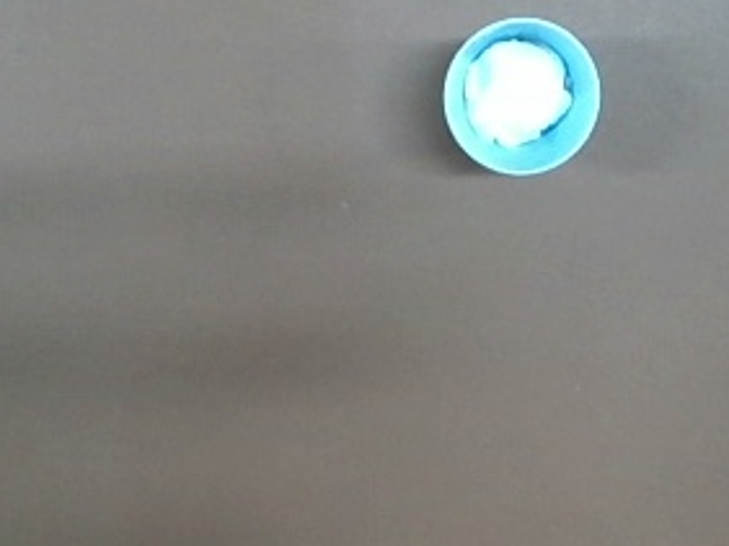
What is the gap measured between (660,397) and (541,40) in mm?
226

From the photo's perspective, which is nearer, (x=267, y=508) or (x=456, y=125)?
(x=456, y=125)

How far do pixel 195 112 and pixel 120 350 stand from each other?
153mm

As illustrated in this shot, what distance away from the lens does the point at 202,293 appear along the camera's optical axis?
608mm

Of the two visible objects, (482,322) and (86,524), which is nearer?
(482,322)

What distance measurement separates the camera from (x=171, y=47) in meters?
0.58

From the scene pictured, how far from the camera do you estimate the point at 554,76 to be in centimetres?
52.9

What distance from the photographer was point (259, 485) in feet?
2.07

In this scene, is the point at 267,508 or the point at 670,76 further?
the point at 267,508

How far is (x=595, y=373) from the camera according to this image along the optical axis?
59.4 centimetres

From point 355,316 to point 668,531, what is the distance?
23.5cm

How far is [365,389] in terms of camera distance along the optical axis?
24.04 inches

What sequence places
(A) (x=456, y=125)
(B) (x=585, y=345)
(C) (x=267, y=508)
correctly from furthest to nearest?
1. (C) (x=267, y=508)
2. (B) (x=585, y=345)
3. (A) (x=456, y=125)

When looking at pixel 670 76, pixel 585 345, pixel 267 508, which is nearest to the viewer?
pixel 670 76

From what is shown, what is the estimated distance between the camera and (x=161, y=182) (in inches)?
23.46

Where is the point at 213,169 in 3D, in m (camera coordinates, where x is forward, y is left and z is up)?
(0.591, 0.088, 0.061)

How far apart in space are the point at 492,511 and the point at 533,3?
0.31 metres

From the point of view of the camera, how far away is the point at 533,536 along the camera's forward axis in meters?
0.62

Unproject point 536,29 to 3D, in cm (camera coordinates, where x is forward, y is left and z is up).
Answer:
(50.0, -8.7, 12.3)

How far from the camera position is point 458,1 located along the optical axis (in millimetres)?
557

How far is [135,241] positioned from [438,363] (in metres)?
0.19

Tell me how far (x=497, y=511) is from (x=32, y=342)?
0.996 feet

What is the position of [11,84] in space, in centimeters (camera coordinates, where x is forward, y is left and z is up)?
(59.2, 20.4, 11.0)
